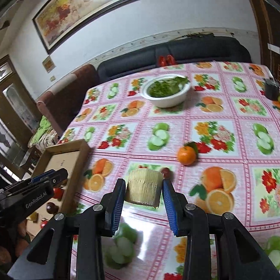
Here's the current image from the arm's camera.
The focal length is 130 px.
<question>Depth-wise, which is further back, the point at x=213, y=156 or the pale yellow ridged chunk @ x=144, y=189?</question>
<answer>The point at x=213, y=156</answer>
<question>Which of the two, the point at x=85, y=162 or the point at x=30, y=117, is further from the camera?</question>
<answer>The point at x=30, y=117</answer>
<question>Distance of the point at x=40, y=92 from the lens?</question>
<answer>2348 mm</answer>
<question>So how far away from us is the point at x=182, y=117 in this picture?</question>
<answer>317 mm</answer>
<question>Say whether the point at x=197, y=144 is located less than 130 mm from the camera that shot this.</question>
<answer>No</answer>
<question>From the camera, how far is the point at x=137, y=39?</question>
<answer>1307 mm</answer>
